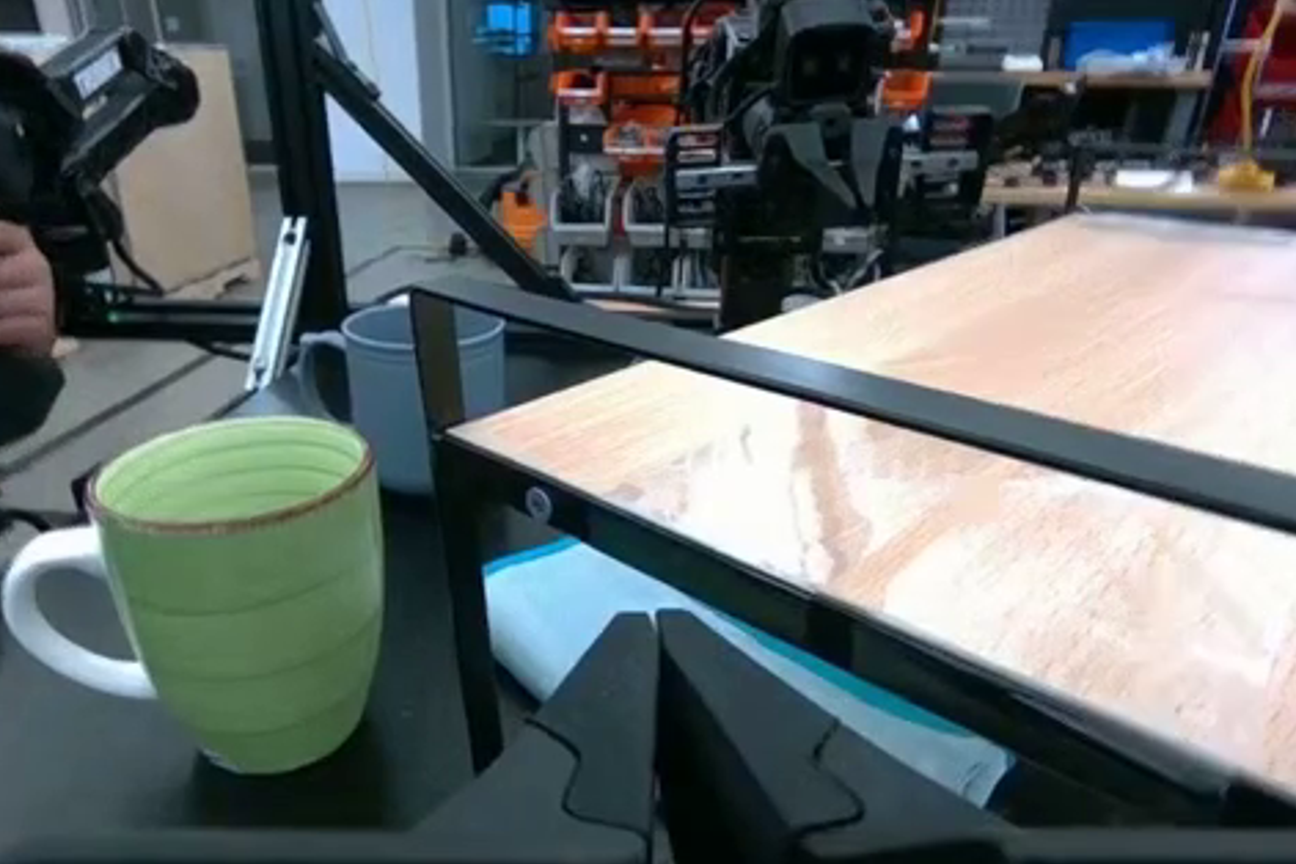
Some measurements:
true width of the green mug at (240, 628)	4.7 inches
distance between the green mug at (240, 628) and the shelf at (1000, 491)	8.3 inches
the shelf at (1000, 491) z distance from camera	6.7 inches
